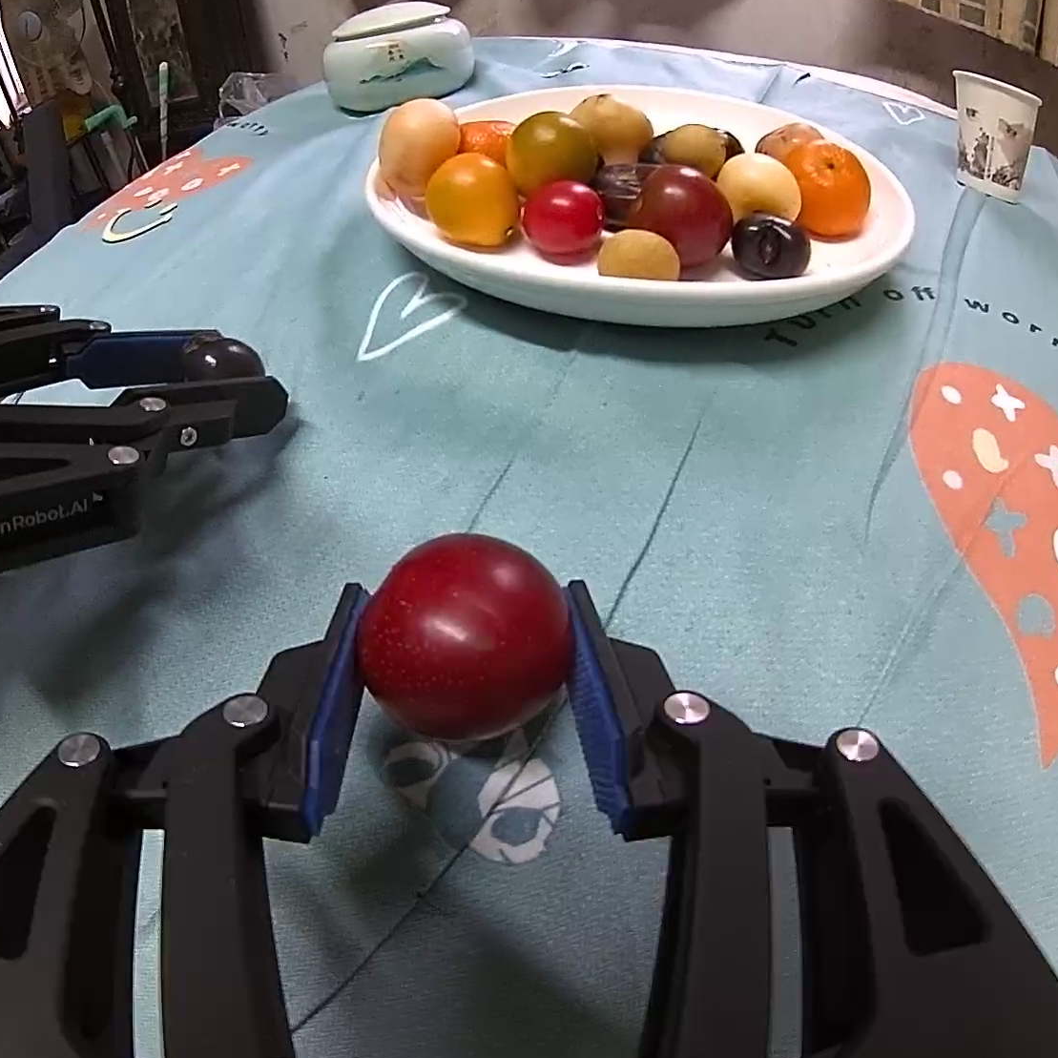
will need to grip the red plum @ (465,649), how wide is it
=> 3.9 centimeters
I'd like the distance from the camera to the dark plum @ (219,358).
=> 16.5 centimeters
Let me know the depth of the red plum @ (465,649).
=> 9.3 centimeters
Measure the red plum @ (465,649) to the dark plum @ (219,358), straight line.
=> 12.0 centimeters
